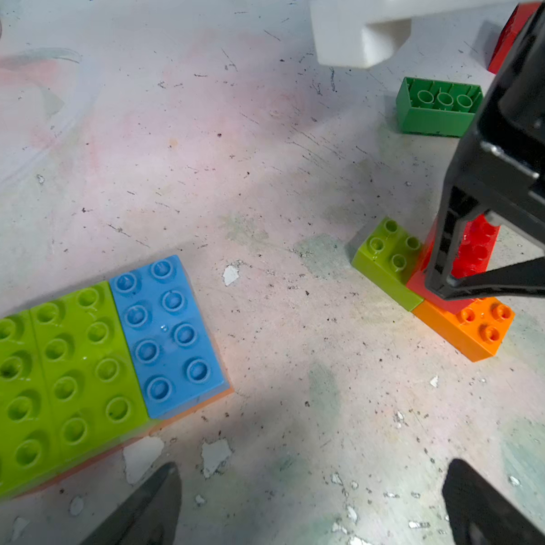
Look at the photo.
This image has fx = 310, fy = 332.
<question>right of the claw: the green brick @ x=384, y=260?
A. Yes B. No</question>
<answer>A. Yes</answer>
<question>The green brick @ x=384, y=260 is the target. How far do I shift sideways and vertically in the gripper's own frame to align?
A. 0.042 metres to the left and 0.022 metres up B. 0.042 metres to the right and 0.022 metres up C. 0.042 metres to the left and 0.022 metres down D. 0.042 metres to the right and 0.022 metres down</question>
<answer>B. 0.042 metres to the right and 0.022 metres up</answer>
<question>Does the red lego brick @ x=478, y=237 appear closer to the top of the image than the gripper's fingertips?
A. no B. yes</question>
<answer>B. yes</answer>
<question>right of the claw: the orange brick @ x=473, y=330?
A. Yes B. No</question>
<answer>A. Yes</answer>
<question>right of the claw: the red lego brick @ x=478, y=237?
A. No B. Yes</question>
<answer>B. Yes</answer>
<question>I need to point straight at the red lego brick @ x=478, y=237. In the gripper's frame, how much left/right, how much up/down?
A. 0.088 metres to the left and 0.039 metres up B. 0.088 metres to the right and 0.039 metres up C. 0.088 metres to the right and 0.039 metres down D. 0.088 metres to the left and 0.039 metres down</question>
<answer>B. 0.088 metres to the right and 0.039 metres up</answer>
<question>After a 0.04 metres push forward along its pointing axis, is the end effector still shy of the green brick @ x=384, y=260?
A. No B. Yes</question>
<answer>B. Yes</answer>
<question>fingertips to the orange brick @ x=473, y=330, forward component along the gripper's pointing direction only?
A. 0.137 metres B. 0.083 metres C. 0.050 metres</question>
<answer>B. 0.083 metres</answer>
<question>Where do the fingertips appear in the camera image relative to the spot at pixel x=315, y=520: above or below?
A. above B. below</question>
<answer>A. above</answer>
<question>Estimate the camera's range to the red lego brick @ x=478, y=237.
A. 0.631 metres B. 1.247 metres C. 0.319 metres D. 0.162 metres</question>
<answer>D. 0.162 metres</answer>
